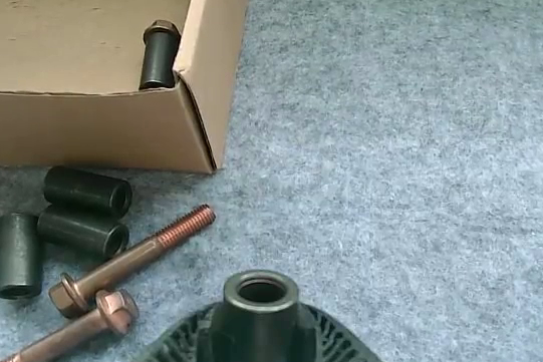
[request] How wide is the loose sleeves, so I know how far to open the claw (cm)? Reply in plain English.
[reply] That'd be about 1.6 cm.
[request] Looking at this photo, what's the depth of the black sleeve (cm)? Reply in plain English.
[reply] 10.9 cm.
